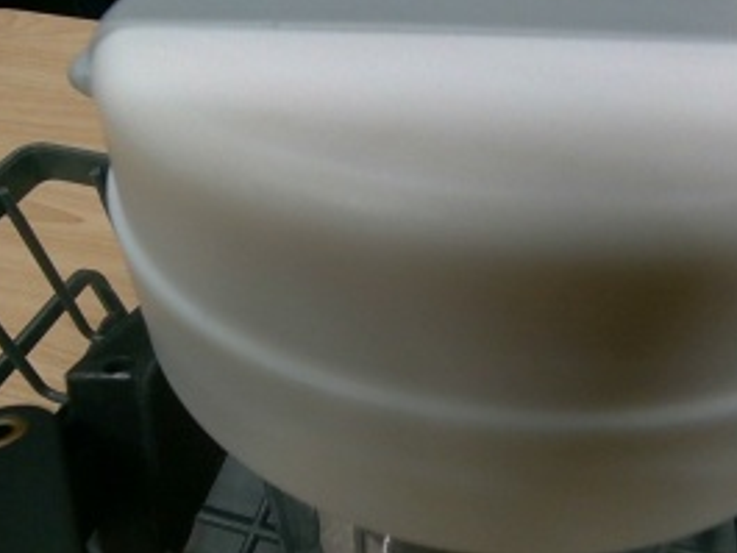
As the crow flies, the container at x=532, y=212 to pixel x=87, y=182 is 5.5 inches.
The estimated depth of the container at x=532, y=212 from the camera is 1.5 inches.
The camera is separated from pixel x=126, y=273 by 10.5 inches.
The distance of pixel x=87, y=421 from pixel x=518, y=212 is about 2.2 inches.
